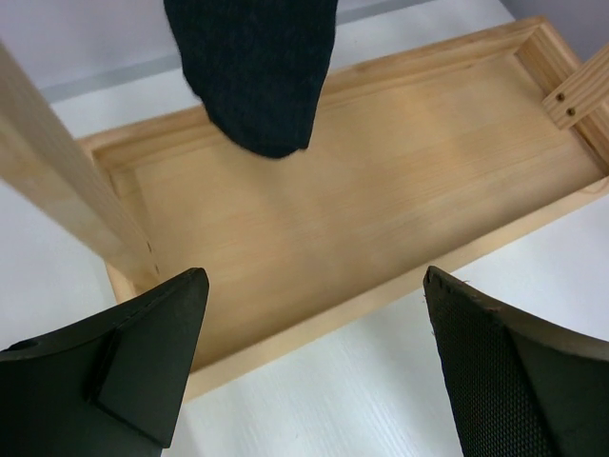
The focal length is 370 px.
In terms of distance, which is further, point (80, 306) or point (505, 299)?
point (505, 299)

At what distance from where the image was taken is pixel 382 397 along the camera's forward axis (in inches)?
12.99

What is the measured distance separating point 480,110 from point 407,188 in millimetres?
157

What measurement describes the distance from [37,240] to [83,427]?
12.90 inches

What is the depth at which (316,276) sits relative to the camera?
35.6 centimetres

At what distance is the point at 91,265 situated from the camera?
0.332 meters

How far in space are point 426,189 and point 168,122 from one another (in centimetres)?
27.2

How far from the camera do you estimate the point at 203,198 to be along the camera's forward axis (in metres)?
0.365

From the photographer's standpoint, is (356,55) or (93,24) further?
(356,55)

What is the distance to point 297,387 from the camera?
0.322 meters

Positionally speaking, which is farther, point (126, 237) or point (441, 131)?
point (441, 131)

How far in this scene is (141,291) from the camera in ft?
0.950

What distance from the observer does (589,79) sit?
1.379ft

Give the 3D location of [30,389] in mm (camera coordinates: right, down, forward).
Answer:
(-46, 26, 60)

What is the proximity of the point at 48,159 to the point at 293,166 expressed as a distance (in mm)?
275

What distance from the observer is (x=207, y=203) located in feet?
1.195

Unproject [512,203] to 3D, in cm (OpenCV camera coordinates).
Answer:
(23.0, -2.9, 41.9)
